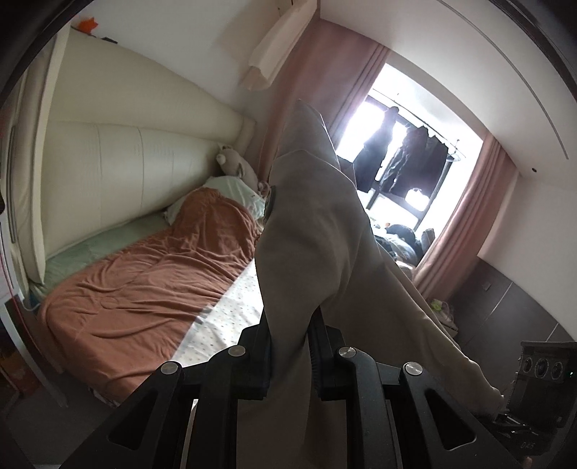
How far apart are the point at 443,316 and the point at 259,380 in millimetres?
2295

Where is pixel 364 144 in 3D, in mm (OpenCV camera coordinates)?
(735, -1043, 1905)

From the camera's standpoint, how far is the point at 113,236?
63.0 cm

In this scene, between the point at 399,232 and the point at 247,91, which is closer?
the point at 247,91

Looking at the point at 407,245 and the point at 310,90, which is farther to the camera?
the point at 407,245

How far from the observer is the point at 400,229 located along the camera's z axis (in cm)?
223.1

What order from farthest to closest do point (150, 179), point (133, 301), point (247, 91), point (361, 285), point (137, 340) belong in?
point (247, 91) > point (150, 179) > point (133, 301) > point (137, 340) > point (361, 285)

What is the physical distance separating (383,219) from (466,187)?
1.28 m

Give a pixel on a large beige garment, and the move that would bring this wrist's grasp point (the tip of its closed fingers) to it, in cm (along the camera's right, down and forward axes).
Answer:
(317, 231), offset (1.3, -4.3, -3.1)

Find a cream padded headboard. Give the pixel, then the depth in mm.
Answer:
[119,162], 518 mm

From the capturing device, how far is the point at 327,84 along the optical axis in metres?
1.42

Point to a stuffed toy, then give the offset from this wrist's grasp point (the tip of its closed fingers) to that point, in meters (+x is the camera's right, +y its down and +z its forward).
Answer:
[234,162], offset (-0.343, -0.584, 1.152)

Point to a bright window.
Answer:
[359,129]

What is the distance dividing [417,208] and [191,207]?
9.098 ft

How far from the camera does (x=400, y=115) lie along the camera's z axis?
2.08 meters

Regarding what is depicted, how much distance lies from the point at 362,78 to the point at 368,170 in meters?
0.96

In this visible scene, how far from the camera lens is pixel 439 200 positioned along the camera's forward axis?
241.1cm

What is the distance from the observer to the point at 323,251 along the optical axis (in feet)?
0.32

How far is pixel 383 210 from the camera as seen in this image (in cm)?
272.4

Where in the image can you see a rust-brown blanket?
(144,281)

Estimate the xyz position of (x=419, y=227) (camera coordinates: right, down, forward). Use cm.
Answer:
(176.3, -32.0, 263.2)

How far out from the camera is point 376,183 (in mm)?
2539
